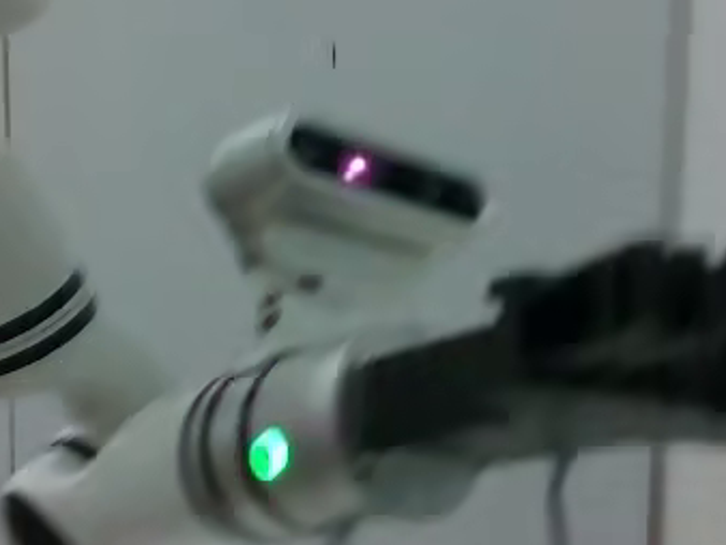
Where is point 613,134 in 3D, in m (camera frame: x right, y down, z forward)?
(0.244, -0.135, 1.283)

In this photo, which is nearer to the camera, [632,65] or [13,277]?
[13,277]

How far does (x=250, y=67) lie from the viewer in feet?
4.238

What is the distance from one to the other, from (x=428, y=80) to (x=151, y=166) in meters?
0.289

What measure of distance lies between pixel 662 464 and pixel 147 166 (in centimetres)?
58.4

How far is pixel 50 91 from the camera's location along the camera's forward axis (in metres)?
1.289

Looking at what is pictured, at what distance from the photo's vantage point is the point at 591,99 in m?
1.283

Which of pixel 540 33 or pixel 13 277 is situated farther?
pixel 540 33

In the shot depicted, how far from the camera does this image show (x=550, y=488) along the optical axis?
4.088 ft

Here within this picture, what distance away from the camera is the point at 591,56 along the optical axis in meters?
1.282

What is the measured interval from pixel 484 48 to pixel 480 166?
0.116 meters

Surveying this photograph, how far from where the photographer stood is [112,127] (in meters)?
1.291

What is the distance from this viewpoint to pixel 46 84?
1.289m

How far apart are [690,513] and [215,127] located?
0.585m

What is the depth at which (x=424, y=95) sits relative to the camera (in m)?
1.289

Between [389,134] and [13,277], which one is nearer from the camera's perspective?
[13,277]

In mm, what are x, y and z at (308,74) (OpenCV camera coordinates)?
(-54, -198, 1292)

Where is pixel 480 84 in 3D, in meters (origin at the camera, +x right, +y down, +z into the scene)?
(0.115, -0.185, 1.288)

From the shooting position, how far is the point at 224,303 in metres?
1.293

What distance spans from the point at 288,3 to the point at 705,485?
0.605 metres

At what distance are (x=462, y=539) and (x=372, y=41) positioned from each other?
49.9 centimetres
